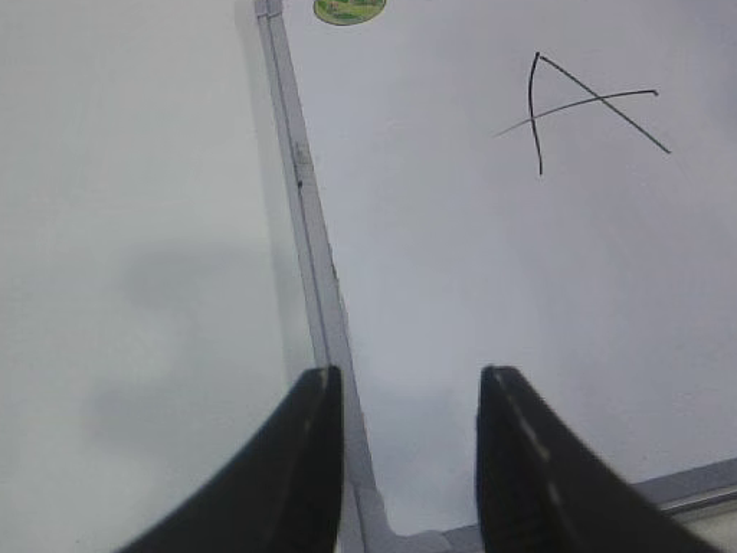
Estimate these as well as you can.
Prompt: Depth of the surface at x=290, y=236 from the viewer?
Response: Roughly 43 centimeters

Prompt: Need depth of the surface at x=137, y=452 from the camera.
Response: Roughly 36 centimeters

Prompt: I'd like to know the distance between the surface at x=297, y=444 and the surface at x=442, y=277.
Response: Roughly 31 centimeters

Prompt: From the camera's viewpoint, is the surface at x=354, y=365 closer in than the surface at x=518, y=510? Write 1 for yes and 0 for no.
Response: 0

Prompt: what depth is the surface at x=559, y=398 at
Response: Roughly 35 centimeters

